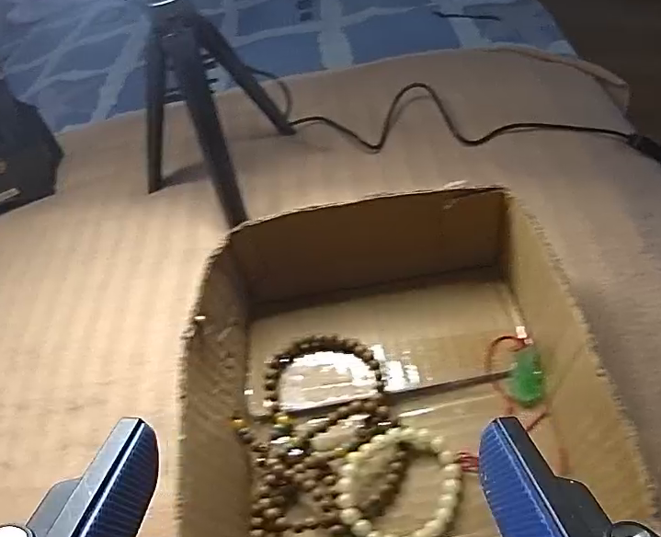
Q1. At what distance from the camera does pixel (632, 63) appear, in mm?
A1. Roughly 1084 millimetres

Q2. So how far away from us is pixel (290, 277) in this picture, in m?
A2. Roughly 0.331 metres

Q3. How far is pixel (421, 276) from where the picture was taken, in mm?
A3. Roughly 336 millimetres

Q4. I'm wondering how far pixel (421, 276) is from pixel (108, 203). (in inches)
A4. Roughly 11.2 inches

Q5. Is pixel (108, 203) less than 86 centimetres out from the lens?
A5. Yes

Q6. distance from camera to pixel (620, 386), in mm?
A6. Roughly 273 millimetres

